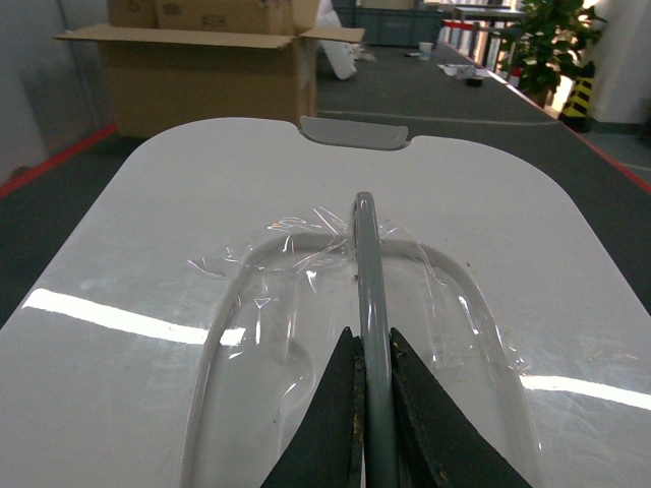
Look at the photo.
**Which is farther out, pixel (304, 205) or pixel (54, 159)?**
Pixel (54, 159).

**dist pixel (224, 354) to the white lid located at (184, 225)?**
6.8 cm.

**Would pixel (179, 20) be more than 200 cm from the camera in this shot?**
No.

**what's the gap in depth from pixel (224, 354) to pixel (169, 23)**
76.1 cm.

